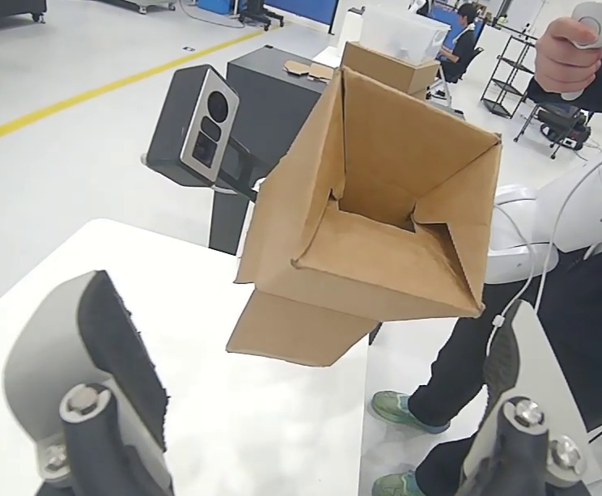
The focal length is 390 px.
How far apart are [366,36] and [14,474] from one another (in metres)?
1.146

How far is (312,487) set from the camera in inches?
18.67

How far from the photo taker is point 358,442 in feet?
1.768

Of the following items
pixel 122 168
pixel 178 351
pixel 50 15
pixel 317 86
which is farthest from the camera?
pixel 50 15

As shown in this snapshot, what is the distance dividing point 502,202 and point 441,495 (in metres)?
0.983

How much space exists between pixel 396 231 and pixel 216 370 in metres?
0.492

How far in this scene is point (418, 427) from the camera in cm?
129.5

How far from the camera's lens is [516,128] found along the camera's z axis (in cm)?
498.1

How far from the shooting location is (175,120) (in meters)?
0.234

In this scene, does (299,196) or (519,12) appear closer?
(299,196)

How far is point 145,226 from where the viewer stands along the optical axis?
73.54 inches

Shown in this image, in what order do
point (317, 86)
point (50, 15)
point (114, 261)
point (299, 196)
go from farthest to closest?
1. point (50, 15)
2. point (317, 86)
3. point (114, 261)
4. point (299, 196)

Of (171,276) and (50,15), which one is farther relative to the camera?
(50,15)

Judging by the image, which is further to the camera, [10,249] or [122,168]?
[122,168]

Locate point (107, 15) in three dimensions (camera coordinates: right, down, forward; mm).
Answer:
(-2195, -2626, 4586)

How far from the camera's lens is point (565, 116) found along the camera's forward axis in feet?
13.811

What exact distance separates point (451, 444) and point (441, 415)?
0.189m

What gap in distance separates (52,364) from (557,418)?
11.1 centimetres

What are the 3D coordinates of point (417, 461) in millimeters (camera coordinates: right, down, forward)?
(397, 725, 1231)

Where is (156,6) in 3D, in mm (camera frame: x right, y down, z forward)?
(-1897, -3161, 5335)

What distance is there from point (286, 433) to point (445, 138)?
0.483m

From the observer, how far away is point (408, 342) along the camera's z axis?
5.482 ft

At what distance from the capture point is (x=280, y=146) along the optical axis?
1.186 metres
